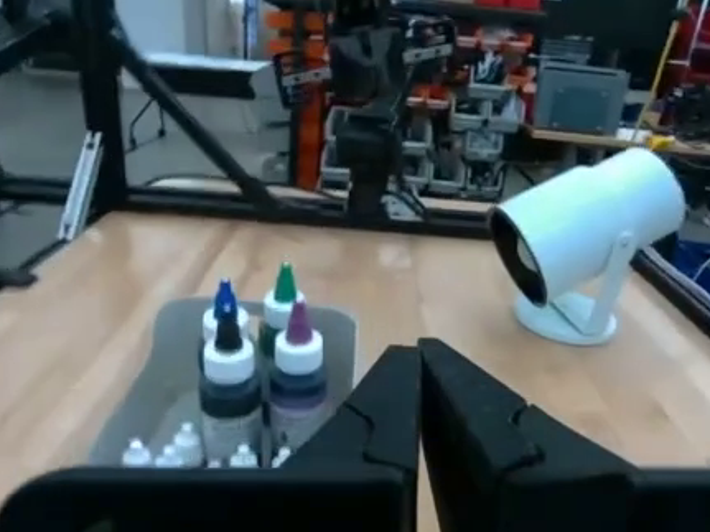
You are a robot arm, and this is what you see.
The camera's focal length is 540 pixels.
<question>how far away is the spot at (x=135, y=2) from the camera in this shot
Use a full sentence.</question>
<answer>From the lens, the spot at (x=135, y=2) is about 421 centimetres away.</answer>
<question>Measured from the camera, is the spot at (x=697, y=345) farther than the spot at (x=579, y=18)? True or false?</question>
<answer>false</answer>
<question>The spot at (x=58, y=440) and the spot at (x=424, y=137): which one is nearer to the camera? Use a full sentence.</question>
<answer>Between the spot at (x=58, y=440) and the spot at (x=424, y=137), the lens is nearest to the spot at (x=58, y=440).</answer>
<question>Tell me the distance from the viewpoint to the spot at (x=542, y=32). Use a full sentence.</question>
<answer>The z-distance from the camera to the spot at (x=542, y=32) is 204 centimetres.</answer>
